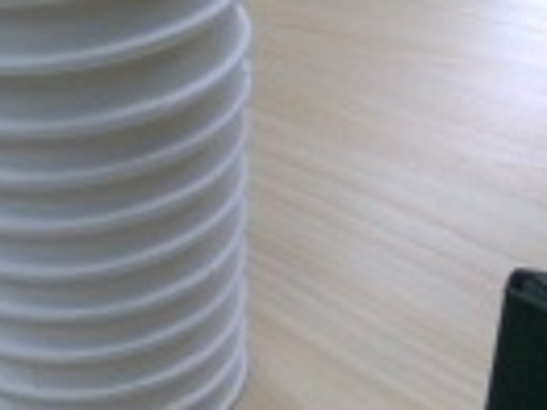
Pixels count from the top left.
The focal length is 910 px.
which of pixel <35, 2> and pixel <110, 357> does the camera see from farther away
Pixel <110, 357>
Estimate the distance from the camera to pixel <6, 353>.
Approx. 20.6 centimetres
depth from camera for pixel <490, 43>
Approx. 46.6 centimetres
How far away from the viewer does pixel <144, 165> sit?
Approx. 18.8 centimetres
What's the front-to-back distance from pixel <169, 140> to pixel <540, 207>, relative to the camera?
Approx. 15.0 centimetres
